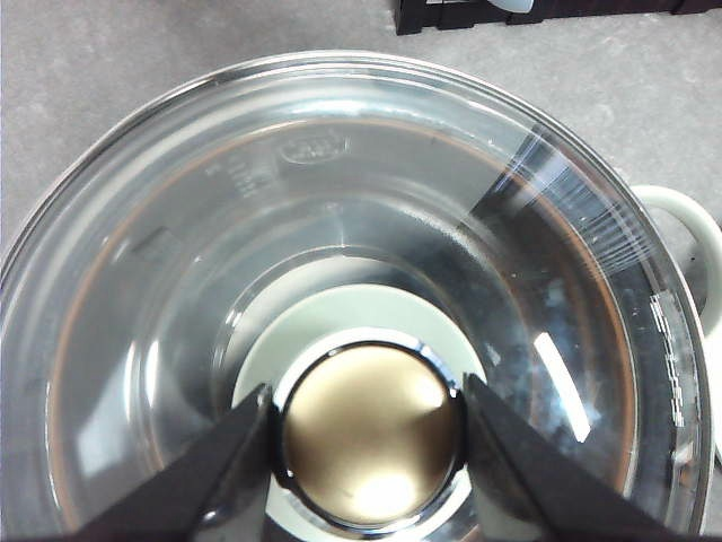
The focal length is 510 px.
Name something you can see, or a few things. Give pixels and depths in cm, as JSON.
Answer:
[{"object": "knob", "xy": [370, 435], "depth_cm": 11.1}]

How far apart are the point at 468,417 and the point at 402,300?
0.041 m

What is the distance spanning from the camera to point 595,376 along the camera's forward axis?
211mm

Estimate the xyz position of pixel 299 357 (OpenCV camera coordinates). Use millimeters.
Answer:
(-18, 20, 120)

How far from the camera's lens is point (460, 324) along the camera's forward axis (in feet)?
0.887

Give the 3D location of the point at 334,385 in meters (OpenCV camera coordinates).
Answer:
(-0.009, 0.025, 0.113)

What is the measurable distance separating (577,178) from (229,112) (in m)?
0.126

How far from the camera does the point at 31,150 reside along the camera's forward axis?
12.16 inches

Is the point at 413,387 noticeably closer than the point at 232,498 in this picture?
No

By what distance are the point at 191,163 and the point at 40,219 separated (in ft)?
0.167

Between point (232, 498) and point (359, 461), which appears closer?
point (232, 498)

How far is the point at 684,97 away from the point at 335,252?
26.1 centimetres

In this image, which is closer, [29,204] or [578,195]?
[578,195]

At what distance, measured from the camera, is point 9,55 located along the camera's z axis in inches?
12.39

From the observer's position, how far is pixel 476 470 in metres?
0.085

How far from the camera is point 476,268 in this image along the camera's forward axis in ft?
0.858

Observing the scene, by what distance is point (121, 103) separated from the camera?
315 mm

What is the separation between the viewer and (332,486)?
0.110m
